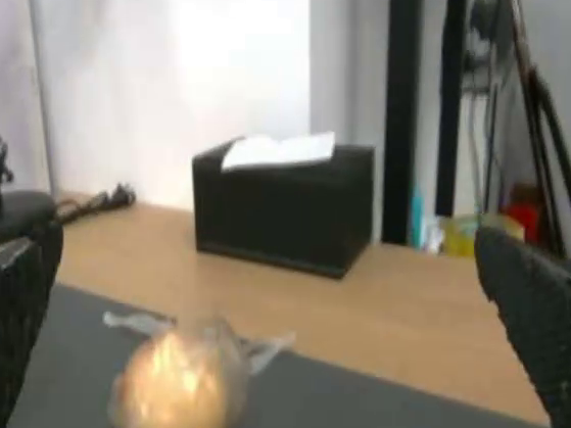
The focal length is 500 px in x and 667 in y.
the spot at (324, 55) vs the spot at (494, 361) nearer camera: The spot at (494, 361).
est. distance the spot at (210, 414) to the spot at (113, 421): 3.8 in.
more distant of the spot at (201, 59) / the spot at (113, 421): The spot at (201, 59).
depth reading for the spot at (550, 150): 98.1 in.
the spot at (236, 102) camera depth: 28.4 in.
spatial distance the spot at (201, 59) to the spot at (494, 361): 19.7 in.
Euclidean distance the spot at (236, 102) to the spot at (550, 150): 86.8 in.
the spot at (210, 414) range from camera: 12.6 in.
